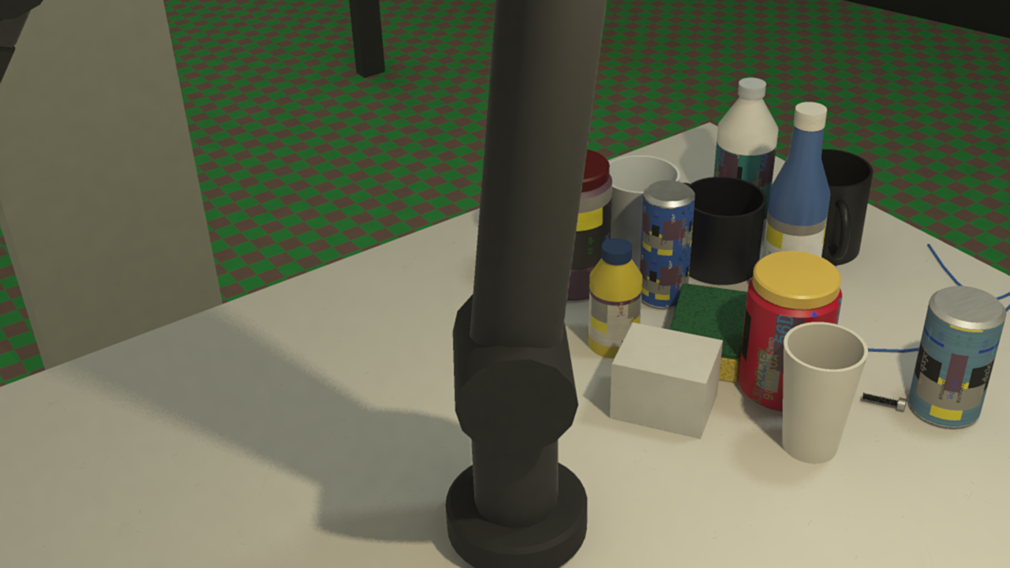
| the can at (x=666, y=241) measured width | 0.052 metres |
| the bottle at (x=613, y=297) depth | 1.166 metres |
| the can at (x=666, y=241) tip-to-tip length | 0.139 metres |
